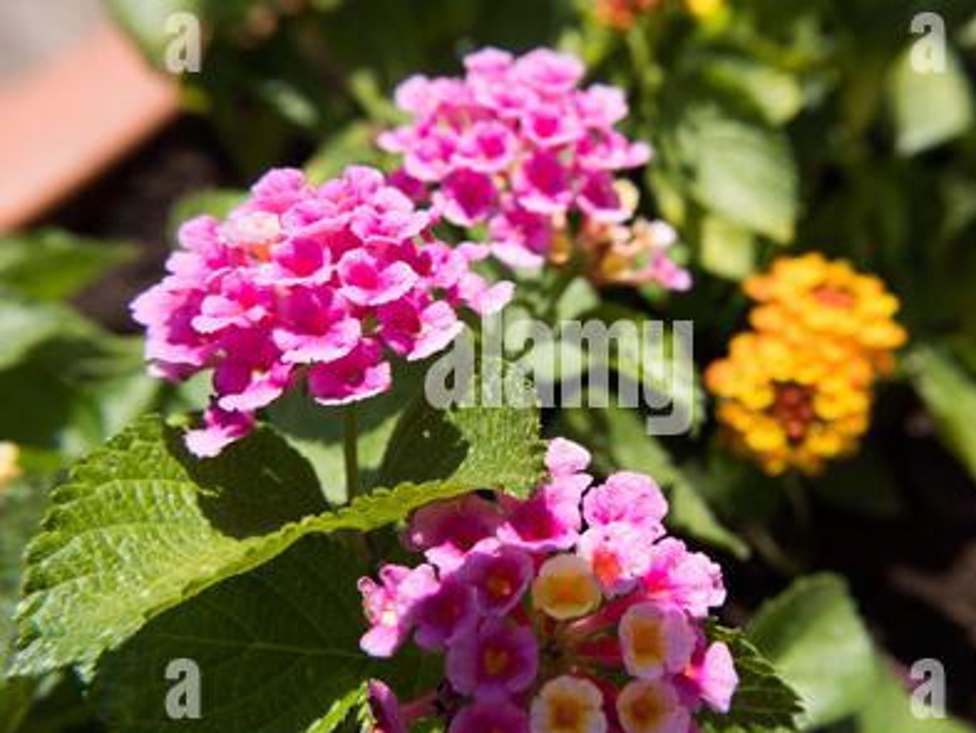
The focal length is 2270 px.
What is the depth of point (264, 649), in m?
0.236
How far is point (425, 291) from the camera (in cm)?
23.1
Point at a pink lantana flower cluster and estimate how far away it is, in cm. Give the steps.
Position in the image: (306, 296)
Endpoints: (147, 346), (480, 247)
Size in pixels = √((480 − 147)² + (346 − 247)²) = 347 px
Real size ≈ 3.5 cm
Distance = focal length × real size ÷ size in pixels = 2270 × 3.5 ÷ 347 = 22.9 cm
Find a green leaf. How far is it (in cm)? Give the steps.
Position in the image: (227, 520)
Endpoints: (28, 580), (535, 421)
Size in pixels = √((535 − 28)² + (580 − 421)²) = 531 px
Real size ≈ 5.3 cm
Distance = focal length × real size ÷ size in pixels = 2270 × 5.3 ÷ 531 = 22.7 cm
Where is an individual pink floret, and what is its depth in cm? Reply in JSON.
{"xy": [453, 530], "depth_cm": 22.4}
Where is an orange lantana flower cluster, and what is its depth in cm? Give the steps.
Position in the image: (805, 364)
Endpoints: (763, 468), (848, 264)
Size in pixels = √((848 − 763)² + (468 − 264)²) = 221 px
Real size ≈ 3.0 cm
Distance = focal length × real size ÷ size in pixels = 2270 × 3.0 ÷ 221 = 30.8 cm
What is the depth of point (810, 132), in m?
0.372
